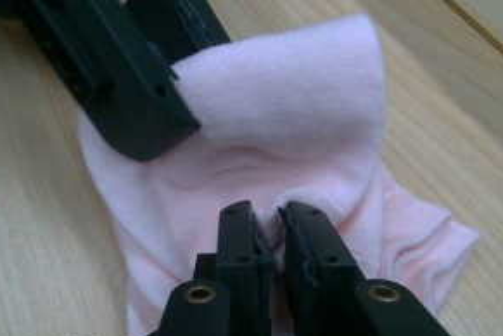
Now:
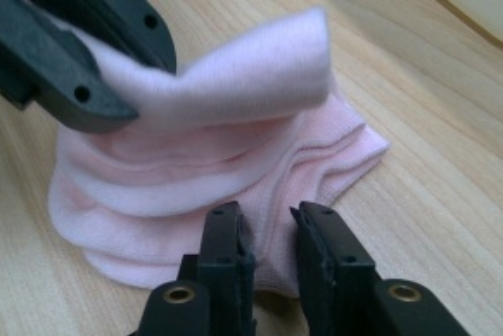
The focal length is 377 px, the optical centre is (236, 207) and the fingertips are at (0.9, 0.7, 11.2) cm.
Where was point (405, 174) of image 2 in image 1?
out of view
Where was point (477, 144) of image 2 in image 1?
out of view
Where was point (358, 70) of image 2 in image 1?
[451, 138]
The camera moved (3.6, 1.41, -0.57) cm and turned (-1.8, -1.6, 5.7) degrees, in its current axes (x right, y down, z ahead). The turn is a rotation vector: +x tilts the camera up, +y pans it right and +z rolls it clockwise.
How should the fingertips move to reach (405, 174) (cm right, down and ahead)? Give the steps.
In image 1: out of view, so can't triangulate
Estimated depth ~ 12.7 cm
Right of the camera = (x - centre x) * depth / focal length = (405 - 236) * 12.7 / 377 = 5.7 cm
Down from the camera = (y - centre y) * depth / focal length = (174 - 207) * 12.7 / 377 = -1.1 cm
From the fingertips = (right, down, depth) - fingertips = (5.7, -1.1, 12.7) - (0.9, 0.7, 11.2) = (4.8, -1.8, 1.5) cm
Between the fingers? no
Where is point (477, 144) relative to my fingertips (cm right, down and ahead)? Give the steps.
In image 1: out of view, so can't triangulate
Estimated depth ~ 13.2 cm
Right of the camera = (x - centre x) * depth / focal length = (477 - 236) * 13.2 / 377 = 8.4 cm
Down from the camera = (y - centre y) * depth / focal length = (144 - 207) * 13.2 / 377 = -2.2 cm
From the fingertips = (right, down, depth) - fingertips = (8.4, -2.2, 13.2) - (0.9, 0.7, 11.2) = (7.5, -2.9, 2.0) cm
Between the fingers? no
